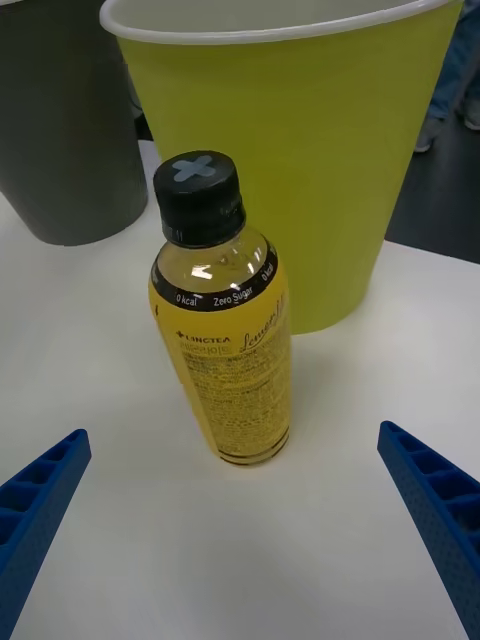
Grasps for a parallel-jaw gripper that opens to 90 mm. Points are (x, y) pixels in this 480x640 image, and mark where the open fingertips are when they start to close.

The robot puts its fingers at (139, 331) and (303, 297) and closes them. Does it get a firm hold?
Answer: No

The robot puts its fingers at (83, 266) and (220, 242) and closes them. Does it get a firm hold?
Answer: No

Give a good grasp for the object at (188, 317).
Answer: [[138, 257], [276, 228]]

